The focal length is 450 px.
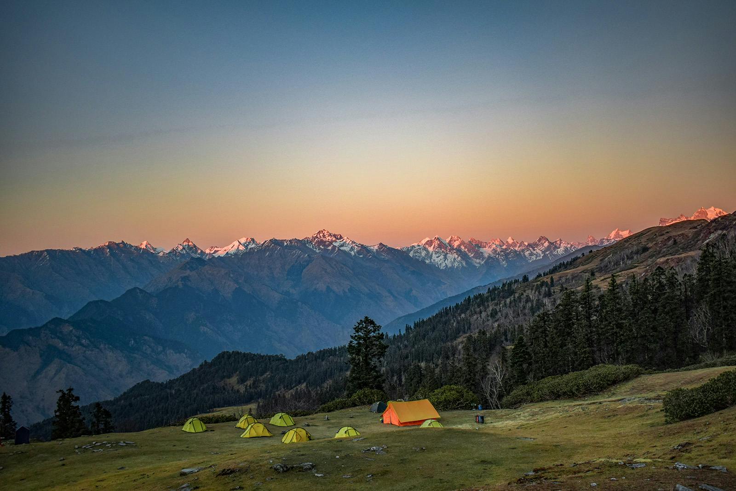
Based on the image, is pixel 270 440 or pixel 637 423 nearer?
pixel 637 423

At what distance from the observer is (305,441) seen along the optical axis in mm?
46844

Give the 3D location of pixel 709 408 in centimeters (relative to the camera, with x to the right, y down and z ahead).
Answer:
(2431, 1164, 3192)

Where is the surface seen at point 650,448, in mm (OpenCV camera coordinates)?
(17714, 12762, 28109)

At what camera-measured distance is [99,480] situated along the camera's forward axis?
37312 mm

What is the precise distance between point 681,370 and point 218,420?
73.2 meters

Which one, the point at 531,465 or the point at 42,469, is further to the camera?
the point at 42,469

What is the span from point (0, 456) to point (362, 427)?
41.7 metres

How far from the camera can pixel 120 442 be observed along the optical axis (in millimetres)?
53625

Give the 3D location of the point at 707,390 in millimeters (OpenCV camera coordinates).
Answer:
(25046, 10698, 33062)

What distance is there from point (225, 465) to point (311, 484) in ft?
30.2

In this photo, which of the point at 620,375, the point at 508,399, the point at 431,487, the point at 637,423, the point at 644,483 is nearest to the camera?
the point at 644,483

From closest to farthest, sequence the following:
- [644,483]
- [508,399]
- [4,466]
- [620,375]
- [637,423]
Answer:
[644,483] → [637,423] → [4,466] → [620,375] → [508,399]

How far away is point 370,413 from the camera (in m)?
77.8

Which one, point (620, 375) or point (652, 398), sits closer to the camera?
point (652, 398)

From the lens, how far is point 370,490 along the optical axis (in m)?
27.6

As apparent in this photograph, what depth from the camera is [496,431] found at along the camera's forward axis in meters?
48.7

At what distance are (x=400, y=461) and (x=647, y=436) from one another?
17.8 meters

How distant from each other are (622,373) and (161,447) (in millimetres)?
62070

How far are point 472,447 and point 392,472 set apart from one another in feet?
33.3

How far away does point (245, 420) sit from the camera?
65.7 m

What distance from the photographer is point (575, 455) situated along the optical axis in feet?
99.9

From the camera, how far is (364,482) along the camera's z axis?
2928cm
